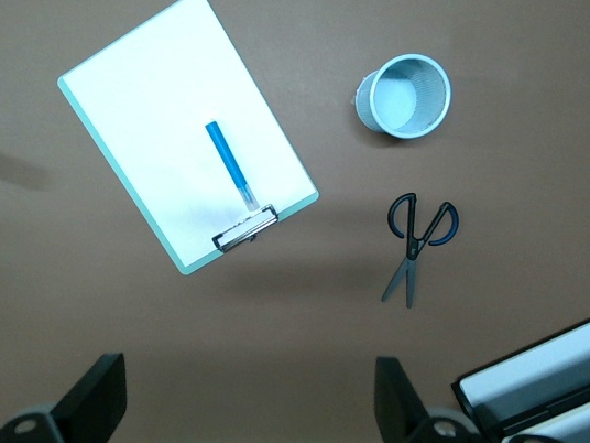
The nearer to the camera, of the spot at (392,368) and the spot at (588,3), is the spot at (392,368).
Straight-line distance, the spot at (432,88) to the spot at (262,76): 8 inches.
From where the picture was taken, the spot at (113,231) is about 23 inches away.
